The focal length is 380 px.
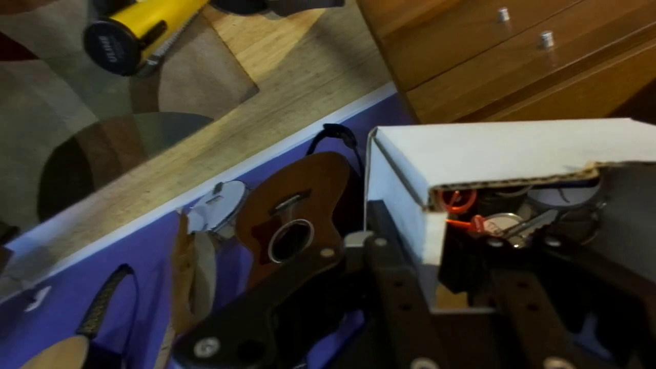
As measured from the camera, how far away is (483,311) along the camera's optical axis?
9.2 cm

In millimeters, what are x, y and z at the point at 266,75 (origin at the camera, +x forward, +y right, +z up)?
(1460, -253, 435)

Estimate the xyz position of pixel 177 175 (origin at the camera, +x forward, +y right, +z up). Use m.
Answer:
(1.702, -0.698, 0.054)

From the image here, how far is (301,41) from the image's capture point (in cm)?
139.9

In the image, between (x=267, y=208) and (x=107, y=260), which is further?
(x=107, y=260)

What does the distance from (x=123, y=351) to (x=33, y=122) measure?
1.044 metres

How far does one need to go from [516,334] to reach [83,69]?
172.2cm

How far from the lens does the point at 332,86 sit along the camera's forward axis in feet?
4.898

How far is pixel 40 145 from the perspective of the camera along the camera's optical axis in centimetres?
158.5

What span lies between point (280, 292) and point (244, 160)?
1.622m

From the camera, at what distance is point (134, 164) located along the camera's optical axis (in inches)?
65.38

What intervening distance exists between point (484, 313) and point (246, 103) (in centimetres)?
152.5

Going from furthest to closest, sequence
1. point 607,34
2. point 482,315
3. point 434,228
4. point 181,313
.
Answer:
point 181,313 > point 607,34 > point 434,228 > point 482,315

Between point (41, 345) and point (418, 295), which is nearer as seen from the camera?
point (418, 295)

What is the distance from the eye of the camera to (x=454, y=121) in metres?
0.460

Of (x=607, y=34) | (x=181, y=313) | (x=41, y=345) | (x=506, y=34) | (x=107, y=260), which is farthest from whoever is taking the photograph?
(x=107, y=260)

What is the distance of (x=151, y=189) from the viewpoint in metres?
1.740

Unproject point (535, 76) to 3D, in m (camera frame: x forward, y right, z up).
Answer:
(0.441, 0.239, 0.130)

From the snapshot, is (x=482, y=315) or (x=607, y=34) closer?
(x=482, y=315)

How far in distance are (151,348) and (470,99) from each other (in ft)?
3.523

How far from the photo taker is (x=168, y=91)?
4.849 feet

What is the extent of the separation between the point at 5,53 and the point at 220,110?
77.2 centimetres

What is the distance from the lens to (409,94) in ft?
1.860
